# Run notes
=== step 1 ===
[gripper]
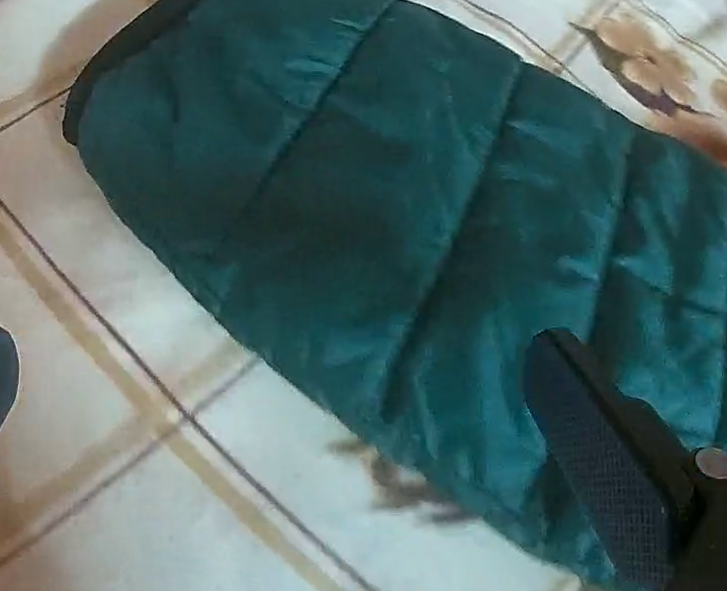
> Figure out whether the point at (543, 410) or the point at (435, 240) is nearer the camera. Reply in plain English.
The point at (543, 410), it seems.
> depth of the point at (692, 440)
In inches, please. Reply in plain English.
I'd say 5.5 in.
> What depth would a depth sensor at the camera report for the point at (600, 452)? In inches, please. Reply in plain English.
About 3.5 in from the camera.
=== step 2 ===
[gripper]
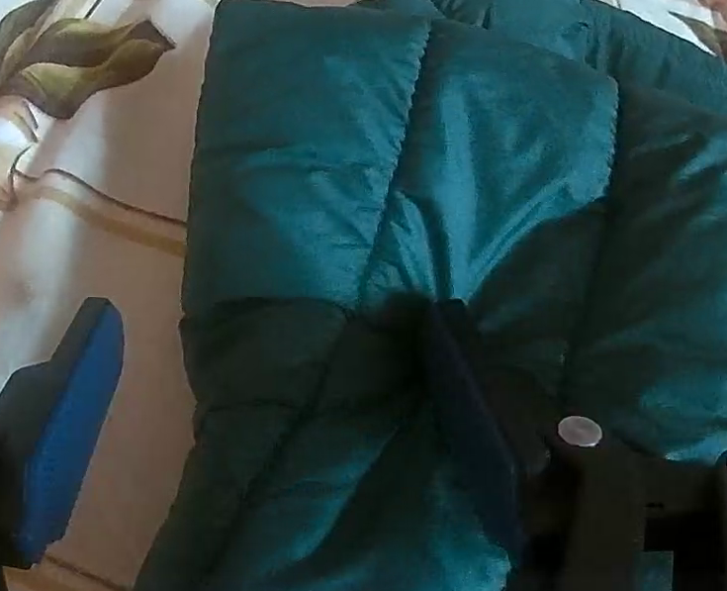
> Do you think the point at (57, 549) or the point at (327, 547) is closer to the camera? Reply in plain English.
The point at (327, 547) is the nearer one.
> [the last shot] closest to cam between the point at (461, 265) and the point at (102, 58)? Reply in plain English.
Going with the point at (461, 265).
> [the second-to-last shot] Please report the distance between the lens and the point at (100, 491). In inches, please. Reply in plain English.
I'd say 5.1 in.
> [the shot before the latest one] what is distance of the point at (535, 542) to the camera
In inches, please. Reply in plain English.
Its depth is about 5.4 in.
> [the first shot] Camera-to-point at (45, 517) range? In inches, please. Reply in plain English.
That's 4.8 in.
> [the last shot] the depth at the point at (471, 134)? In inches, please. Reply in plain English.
Close to 4.7 in.
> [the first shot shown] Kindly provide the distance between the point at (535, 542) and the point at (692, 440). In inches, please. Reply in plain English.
My estimate is 1.9 in.
